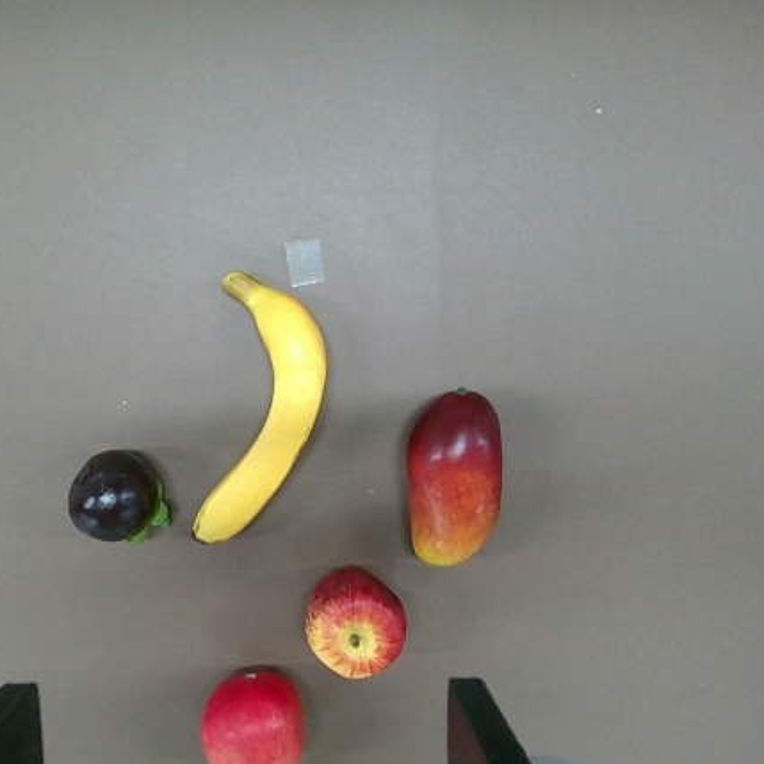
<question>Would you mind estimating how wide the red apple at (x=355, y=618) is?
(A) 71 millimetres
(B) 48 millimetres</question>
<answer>A</answer>
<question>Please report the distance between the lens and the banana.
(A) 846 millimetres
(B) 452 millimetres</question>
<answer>B</answer>
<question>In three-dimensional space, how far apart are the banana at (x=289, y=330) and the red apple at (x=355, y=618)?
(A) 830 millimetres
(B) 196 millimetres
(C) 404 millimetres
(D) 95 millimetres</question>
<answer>B</answer>
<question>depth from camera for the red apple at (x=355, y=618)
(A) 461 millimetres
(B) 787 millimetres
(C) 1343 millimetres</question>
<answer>A</answer>
